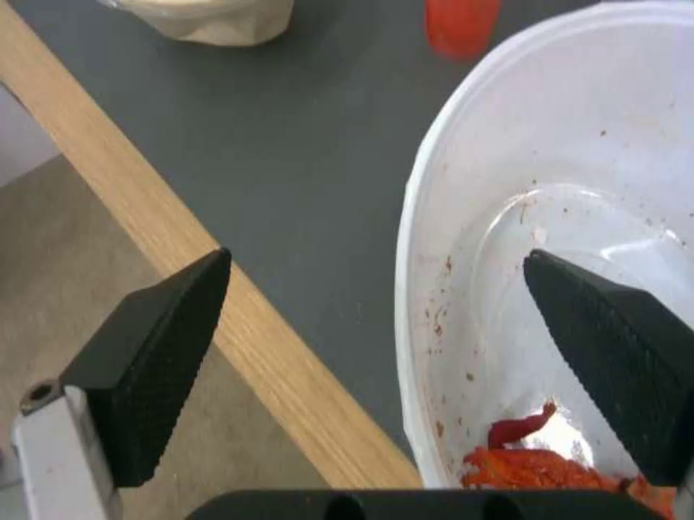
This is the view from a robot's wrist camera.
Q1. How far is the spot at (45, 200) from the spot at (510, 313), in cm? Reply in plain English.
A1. In the real scene, the spot at (45, 200) and the spot at (510, 313) are separated by 157.2 cm, point to point.

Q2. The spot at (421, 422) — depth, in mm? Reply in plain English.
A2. The spot at (421, 422) sits 117 mm from the camera.

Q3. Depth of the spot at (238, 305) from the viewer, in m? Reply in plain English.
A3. In camera coordinates, the spot at (238, 305) has a depth of 0.232 m.

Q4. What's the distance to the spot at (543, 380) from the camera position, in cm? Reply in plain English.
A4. The range from the camera to the spot at (543, 380) is 20.5 cm.

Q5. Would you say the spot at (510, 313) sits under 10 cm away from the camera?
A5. No.

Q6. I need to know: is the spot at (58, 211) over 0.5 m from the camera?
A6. Yes.

